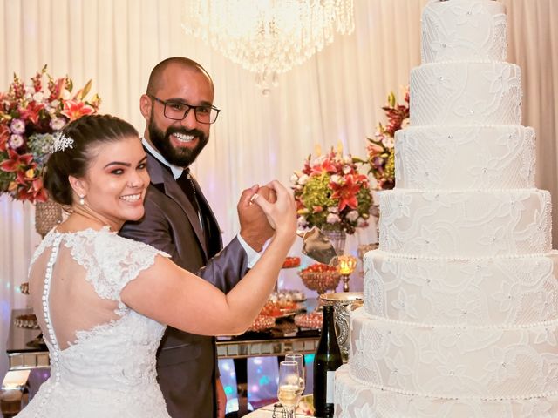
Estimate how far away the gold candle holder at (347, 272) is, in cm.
438.3
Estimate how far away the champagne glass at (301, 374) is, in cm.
262.6
